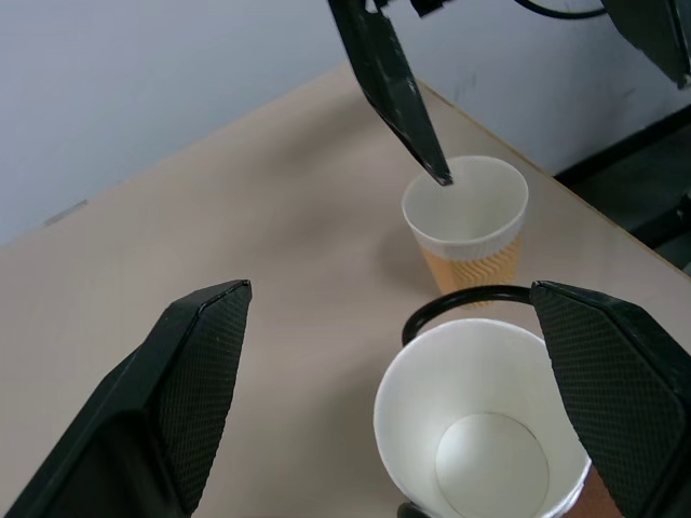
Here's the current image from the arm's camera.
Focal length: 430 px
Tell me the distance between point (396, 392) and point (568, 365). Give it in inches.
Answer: 4.6 in.
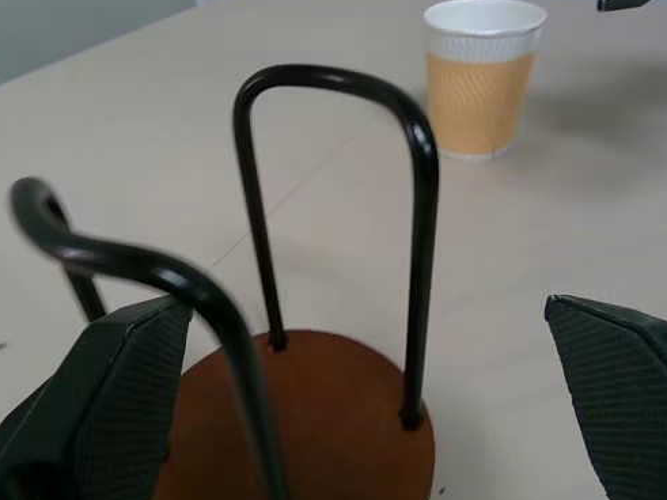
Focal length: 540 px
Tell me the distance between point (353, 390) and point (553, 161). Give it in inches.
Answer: 9.2 in.
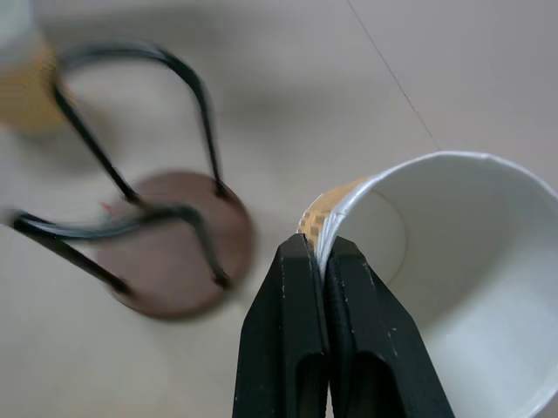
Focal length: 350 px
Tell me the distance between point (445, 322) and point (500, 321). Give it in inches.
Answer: 0.7 in.
